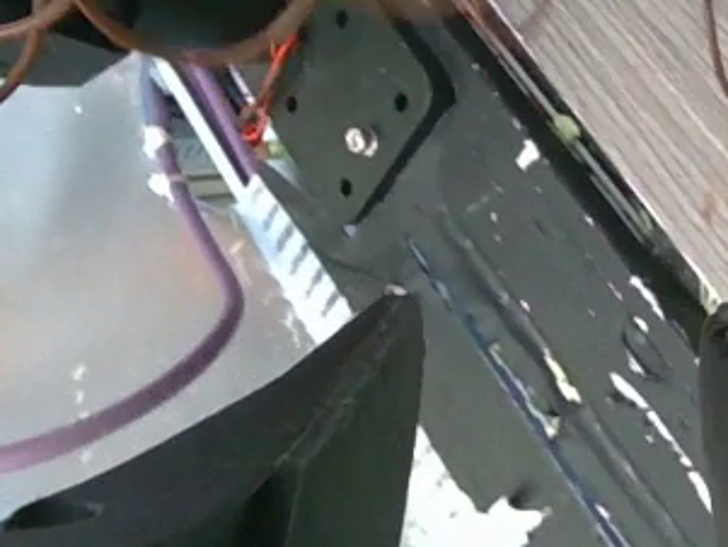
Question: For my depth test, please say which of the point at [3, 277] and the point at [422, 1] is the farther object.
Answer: The point at [3, 277].

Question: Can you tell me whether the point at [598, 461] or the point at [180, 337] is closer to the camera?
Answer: The point at [598, 461].

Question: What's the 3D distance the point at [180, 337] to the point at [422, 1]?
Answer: ~0.196 metres.

